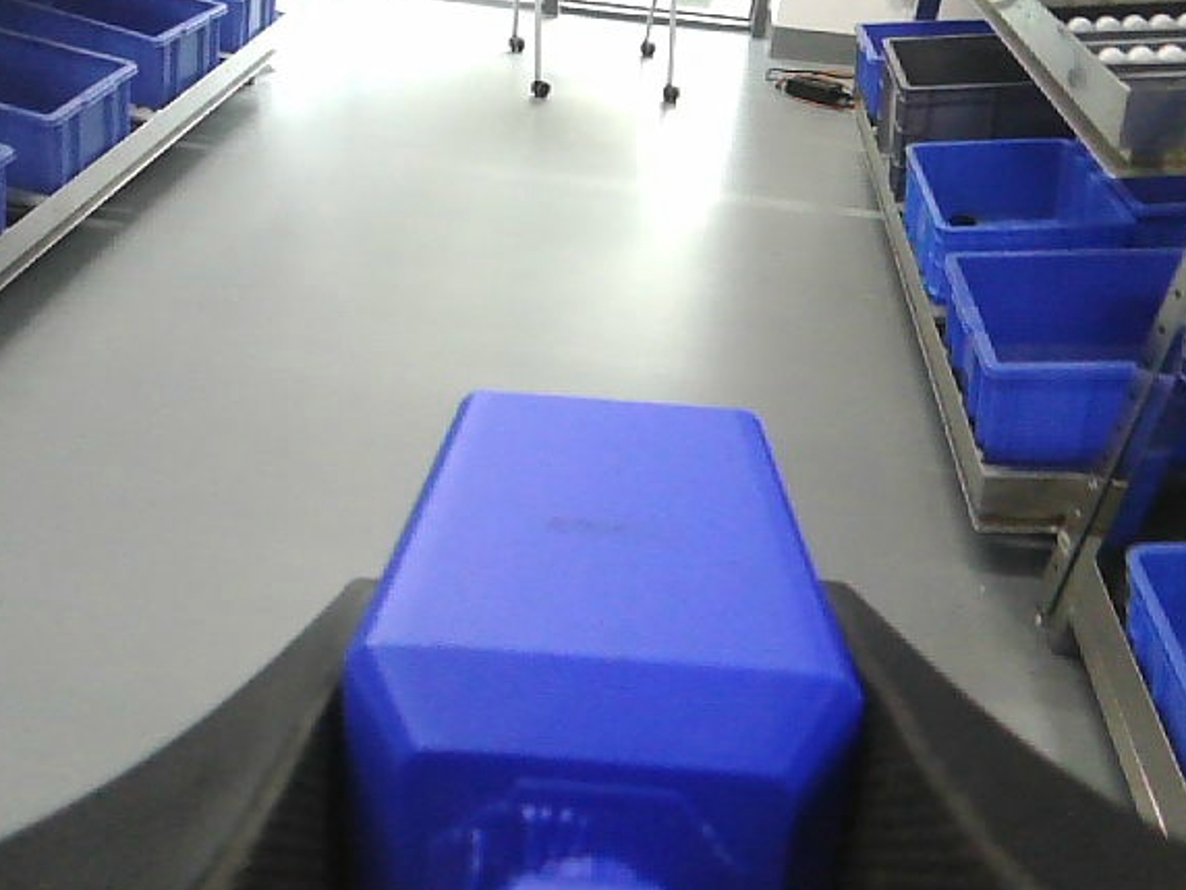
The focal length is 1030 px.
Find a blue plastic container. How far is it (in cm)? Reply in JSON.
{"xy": [606, 693], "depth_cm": 8.9}
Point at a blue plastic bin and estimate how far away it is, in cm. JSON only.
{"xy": [75, 123], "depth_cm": 199.6}
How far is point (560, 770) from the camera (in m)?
0.083
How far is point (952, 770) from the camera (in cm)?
7.9
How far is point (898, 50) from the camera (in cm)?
238.6
